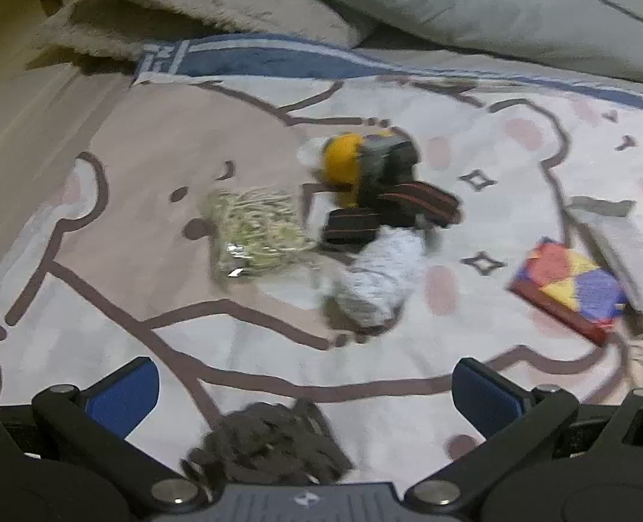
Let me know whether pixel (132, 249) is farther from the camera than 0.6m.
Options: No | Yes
No
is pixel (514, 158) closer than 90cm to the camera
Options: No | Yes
Yes
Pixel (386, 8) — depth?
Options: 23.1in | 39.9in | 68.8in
23.1in
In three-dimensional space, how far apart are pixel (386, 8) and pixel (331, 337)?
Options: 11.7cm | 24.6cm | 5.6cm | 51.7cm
51.7cm
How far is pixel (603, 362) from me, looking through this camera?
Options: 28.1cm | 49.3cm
28.1cm
